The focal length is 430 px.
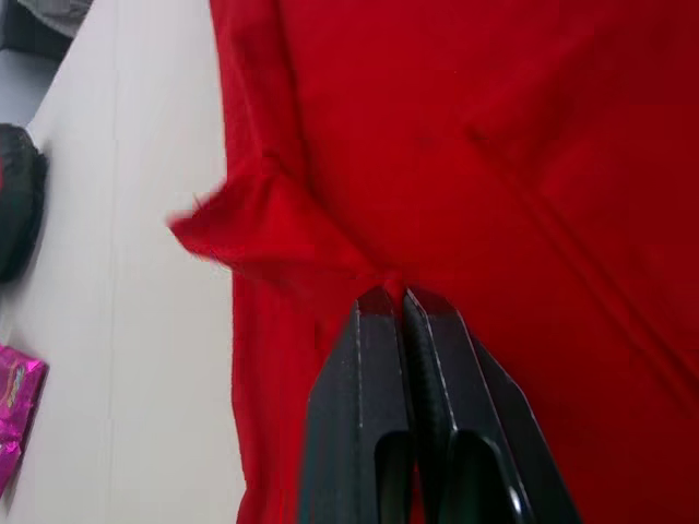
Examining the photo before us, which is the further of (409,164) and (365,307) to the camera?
(409,164)

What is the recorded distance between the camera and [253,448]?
0.151 meters

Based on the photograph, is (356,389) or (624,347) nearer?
(356,389)

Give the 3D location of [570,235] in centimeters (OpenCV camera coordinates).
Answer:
(5.2, -0.6, 10.0)

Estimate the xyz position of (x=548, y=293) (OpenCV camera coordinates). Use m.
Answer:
(0.047, 0.007, 0.100)

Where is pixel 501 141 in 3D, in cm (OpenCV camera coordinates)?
(3.9, -3.1, 11.1)

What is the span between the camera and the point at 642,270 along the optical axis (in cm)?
9.1

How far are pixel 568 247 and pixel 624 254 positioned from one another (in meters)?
0.011

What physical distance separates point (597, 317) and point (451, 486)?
0.185 ft

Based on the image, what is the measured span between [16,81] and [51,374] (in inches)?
28.72

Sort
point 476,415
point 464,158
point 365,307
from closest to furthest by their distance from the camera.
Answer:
point 476,415 < point 365,307 < point 464,158

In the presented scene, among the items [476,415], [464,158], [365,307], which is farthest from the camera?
[464,158]

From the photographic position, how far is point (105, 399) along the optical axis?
267 millimetres

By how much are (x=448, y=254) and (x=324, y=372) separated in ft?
0.183

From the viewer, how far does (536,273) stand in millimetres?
103

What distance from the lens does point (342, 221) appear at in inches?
5.22

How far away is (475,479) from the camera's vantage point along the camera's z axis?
0.058 metres

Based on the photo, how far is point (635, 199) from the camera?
0.308ft

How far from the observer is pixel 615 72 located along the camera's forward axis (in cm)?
9.5

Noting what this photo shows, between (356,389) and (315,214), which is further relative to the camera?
(315,214)

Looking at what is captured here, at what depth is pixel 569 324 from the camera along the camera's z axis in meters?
0.096

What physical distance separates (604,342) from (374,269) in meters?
0.057

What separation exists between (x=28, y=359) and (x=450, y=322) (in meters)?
0.416
